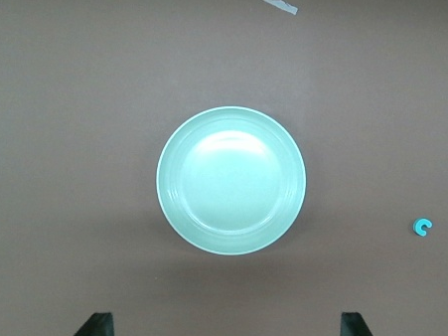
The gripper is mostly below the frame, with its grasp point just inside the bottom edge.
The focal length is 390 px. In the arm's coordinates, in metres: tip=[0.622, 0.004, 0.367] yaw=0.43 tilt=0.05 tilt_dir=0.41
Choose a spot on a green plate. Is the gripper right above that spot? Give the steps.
Green plate: at (230, 181)
Spot straight below the gripper: (232, 197)
Gap right in the image ≈ -0.001 m
Gap up in the image ≈ 0.021 m
Image right, in the arm's axes = (cos(yaw), sin(yaw)) = (cos(0.43), sin(0.43)) = (0.909, 0.417)
Image up, in the arm's axes = (-sin(yaw), cos(yaw)) = (-0.417, 0.909)
Move = gap right × image right + gap up × image up = -0.001 × (0.909, 0.417) + 0.021 × (-0.417, 0.909) = (-0.010, 0.019) m
New position = tip + move = (0.622, 0.004) + (-0.010, 0.019) = (0.612, 0.023) m
Distance to move = √((-0.010)² + 0.019²) = 0.021 m
Lined up (within 0.02 m)? 0.021 ≥ 0.02, so no
